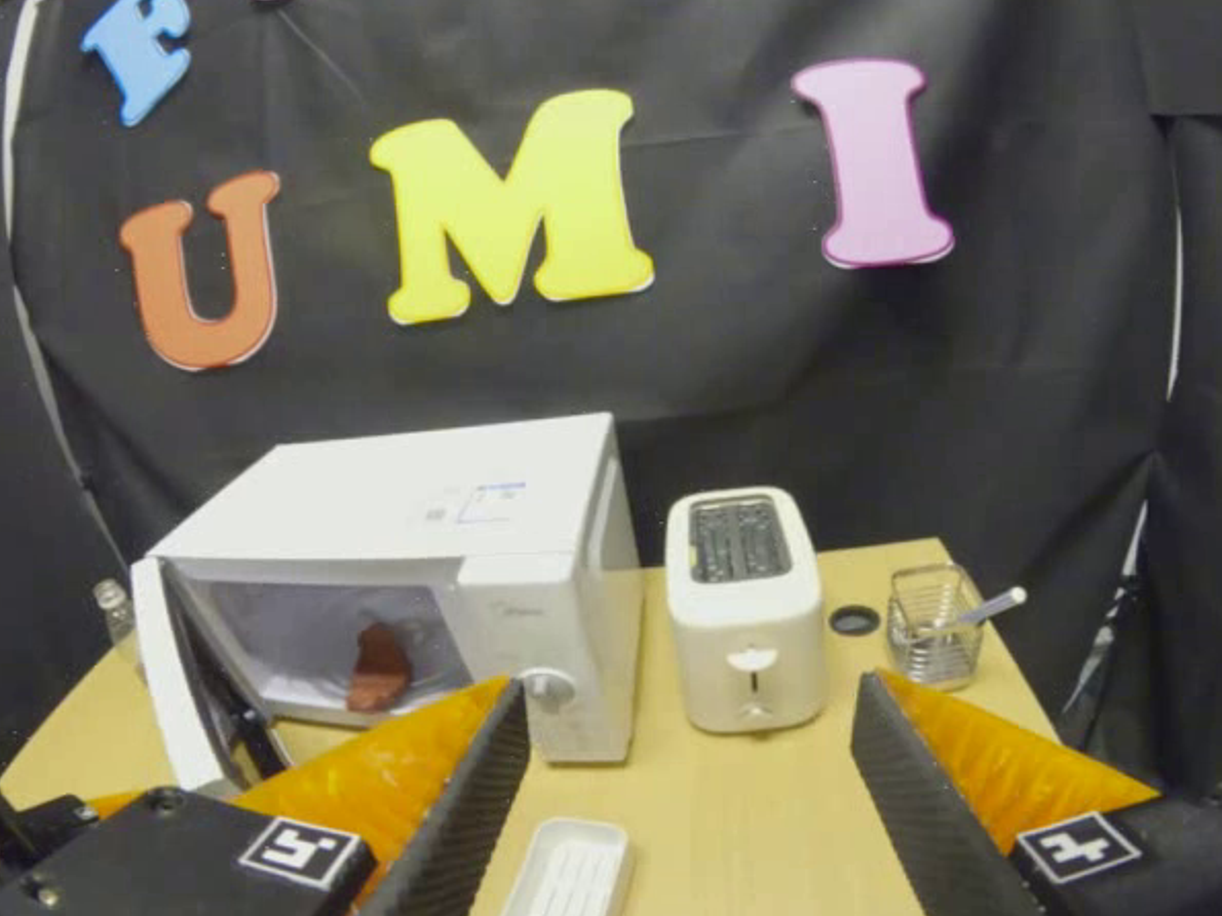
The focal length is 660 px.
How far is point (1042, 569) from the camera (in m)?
0.956
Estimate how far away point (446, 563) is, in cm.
43.4
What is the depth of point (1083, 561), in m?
0.955
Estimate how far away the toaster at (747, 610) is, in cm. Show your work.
True size ≈ 12.0 cm
Edges: (669, 618), (823, 604)
Size in the image = sqrt((823 - 669)^2 + (618 - 604)^2) = 155 px
Distance from the camera = focal length * true size / size in the image = 660 * 12.0 / 155 = 51.1 cm
